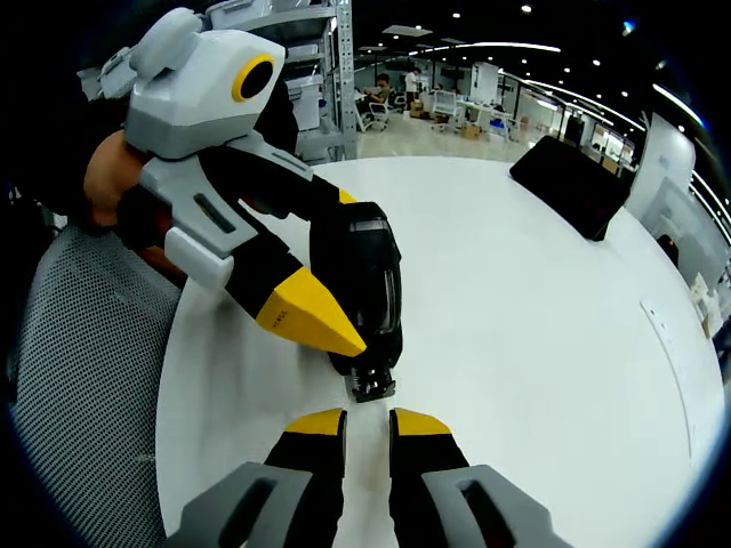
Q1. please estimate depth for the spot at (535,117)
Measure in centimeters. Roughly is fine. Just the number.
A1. 322

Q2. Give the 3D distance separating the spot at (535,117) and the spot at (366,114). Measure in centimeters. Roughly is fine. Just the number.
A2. 363

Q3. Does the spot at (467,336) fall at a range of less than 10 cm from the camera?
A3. no

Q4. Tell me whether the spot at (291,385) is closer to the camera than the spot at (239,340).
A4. yes

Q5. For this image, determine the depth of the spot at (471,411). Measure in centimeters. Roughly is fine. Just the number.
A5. 14

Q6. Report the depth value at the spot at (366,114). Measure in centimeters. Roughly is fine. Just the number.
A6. 358

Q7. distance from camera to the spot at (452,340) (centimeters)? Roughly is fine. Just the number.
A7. 17

